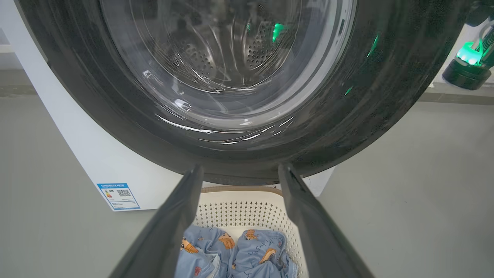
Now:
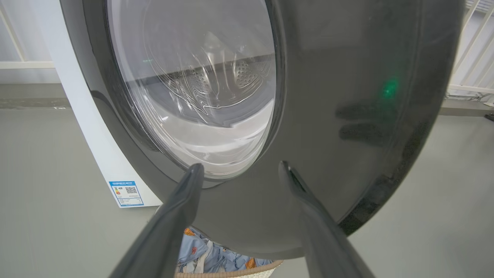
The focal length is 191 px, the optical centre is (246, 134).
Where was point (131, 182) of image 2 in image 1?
[122, 185]
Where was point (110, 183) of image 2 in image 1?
[99, 185]
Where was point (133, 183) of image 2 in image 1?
[125, 185]
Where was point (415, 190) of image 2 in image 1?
[446, 190]
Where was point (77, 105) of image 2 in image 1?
[45, 93]
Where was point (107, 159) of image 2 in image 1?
[91, 159]
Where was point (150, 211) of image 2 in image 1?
[147, 215]
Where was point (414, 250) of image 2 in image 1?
[449, 262]
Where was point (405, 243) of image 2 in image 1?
[439, 254]
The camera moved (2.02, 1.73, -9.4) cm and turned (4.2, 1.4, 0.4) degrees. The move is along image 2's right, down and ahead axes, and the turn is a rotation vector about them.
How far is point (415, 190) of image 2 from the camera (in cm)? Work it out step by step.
Same point in image 1: (446, 190)
Lens distortion: too large to triangulate
Estimated depth ≈ 72.0 cm
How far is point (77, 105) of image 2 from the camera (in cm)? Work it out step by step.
Same point in image 1: (45, 93)
Lens distortion: too large to triangulate
Estimated depth ≈ 36.7 cm
